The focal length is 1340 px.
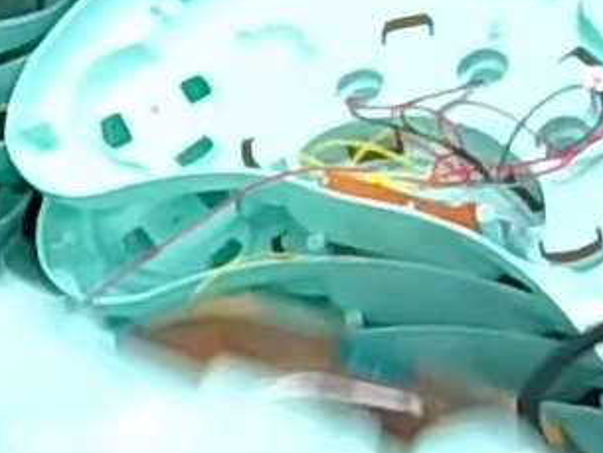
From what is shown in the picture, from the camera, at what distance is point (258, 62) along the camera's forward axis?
1.863 ft

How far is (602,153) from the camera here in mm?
486

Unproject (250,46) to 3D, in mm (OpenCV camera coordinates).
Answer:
(-22, -77, 572)

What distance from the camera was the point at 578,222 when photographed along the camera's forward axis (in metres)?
0.474

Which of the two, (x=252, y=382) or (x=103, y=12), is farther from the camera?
(x=103, y=12)

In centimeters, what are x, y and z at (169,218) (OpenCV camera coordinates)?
(-5.7, -0.3, 57.7)

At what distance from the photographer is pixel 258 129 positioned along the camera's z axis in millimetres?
549

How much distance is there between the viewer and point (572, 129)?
0.497 meters

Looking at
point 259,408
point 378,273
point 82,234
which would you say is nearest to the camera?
point 259,408

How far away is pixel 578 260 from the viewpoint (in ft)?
1.528

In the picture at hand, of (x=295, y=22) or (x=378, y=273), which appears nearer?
(x=378, y=273)

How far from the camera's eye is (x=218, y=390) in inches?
12.35

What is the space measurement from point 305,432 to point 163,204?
0.934 feet

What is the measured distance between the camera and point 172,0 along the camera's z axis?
1.900 ft

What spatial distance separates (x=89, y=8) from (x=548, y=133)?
0.206 m

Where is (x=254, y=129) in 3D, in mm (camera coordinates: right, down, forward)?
(-20, -40, 551)

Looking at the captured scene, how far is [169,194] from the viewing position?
0.575m

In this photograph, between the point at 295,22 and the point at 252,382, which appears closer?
the point at 252,382

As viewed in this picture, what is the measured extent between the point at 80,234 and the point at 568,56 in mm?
212

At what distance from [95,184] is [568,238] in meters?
0.190

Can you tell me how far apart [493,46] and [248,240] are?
12.8cm

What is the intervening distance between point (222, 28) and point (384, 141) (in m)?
0.102

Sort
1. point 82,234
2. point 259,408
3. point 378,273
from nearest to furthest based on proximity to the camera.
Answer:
1. point 259,408
2. point 378,273
3. point 82,234
